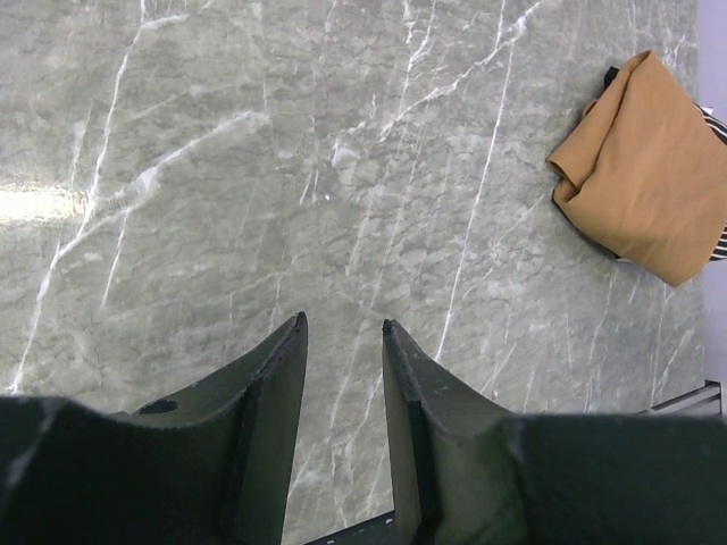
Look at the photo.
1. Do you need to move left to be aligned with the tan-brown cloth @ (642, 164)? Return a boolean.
False
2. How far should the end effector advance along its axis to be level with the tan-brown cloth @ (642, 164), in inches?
11.4 in.
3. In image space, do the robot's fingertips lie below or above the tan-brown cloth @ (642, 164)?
Below.
